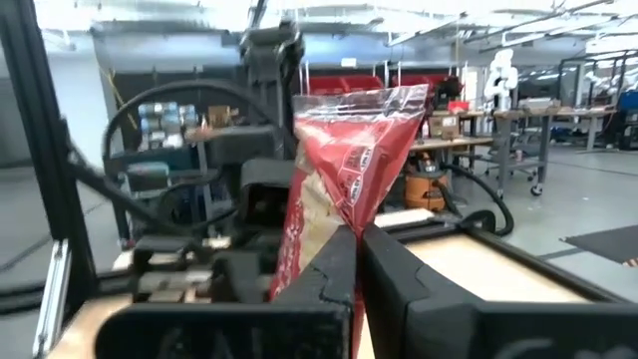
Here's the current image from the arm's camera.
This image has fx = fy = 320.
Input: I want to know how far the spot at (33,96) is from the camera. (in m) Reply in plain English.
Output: In camera coordinates, the spot at (33,96) has a depth of 0.437 m.
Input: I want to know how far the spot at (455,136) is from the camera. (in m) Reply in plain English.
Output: In camera coordinates, the spot at (455,136) has a depth of 3.503 m.
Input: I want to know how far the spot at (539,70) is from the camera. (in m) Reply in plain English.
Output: In camera coordinates, the spot at (539,70) has a depth of 4.556 m.
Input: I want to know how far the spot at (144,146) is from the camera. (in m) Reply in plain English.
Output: In camera coordinates, the spot at (144,146) has a depth of 2.415 m.
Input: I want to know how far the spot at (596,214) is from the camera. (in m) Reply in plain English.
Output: In camera coordinates, the spot at (596,214) has a depth of 2.901 m.
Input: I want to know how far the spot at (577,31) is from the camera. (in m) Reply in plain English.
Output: In camera coordinates, the spot at (577,31) has a depth of 4.564 m.
